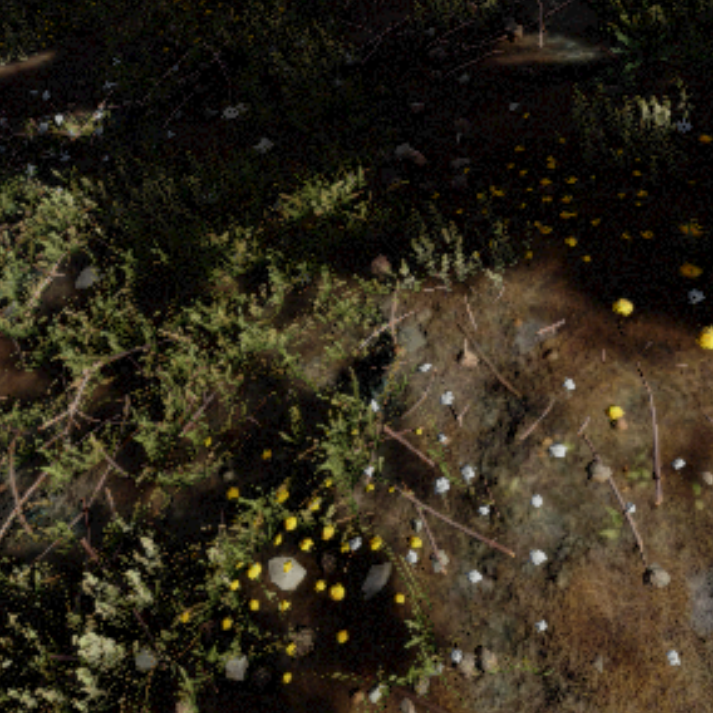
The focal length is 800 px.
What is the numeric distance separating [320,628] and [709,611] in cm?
89

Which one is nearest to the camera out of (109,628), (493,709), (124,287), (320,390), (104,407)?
(493,709)

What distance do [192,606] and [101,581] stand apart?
0.26m

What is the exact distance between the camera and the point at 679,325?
2.42 m

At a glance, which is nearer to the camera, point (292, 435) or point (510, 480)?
point (510, 480)

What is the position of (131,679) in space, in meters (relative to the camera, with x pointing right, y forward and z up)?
(-0.62, 2.29, -0.83)

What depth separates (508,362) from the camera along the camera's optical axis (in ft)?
8.15

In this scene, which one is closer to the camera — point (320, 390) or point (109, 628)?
point (109, 628)

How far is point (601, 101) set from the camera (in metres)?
3.05

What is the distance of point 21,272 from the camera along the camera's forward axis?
10.9 ft

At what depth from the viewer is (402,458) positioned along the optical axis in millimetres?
2405

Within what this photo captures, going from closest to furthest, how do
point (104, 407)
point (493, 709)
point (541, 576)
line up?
point (493, 709), point (541, 576), point (104, 407)

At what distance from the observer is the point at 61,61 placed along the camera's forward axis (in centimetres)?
422

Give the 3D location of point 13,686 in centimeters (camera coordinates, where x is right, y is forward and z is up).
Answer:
(-94, 228, -87)

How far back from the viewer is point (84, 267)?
3.34 m

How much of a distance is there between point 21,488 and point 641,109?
2.47 metres

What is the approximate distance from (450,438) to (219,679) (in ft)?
2.86

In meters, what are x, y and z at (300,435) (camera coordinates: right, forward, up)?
(-0.18, 2.45, -0.21)

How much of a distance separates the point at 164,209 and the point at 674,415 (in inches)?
84.3

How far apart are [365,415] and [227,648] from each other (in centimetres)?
74

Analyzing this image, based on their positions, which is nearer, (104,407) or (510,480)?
(510,480)

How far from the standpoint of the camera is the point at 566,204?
276cm

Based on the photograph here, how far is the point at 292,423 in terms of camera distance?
2.55m
